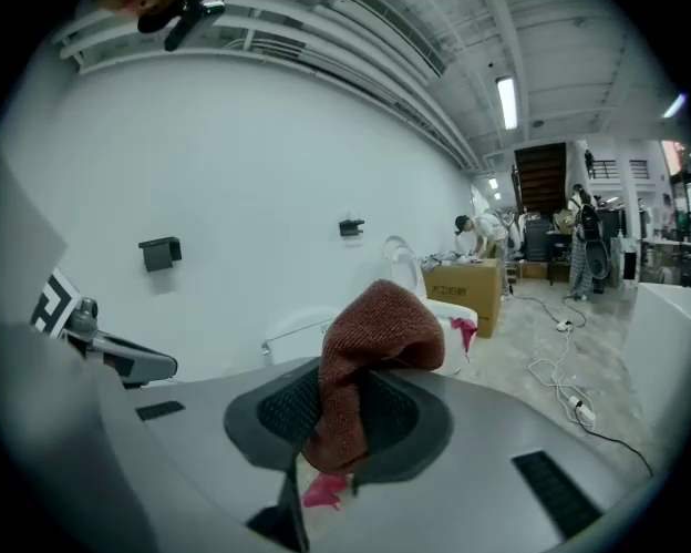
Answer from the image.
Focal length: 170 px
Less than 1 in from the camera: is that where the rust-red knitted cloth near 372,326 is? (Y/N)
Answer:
N.
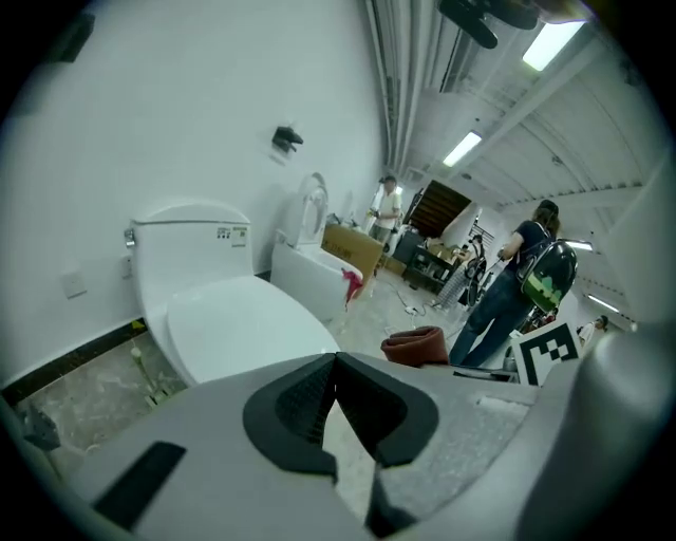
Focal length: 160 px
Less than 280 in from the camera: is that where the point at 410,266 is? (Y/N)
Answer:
Y.
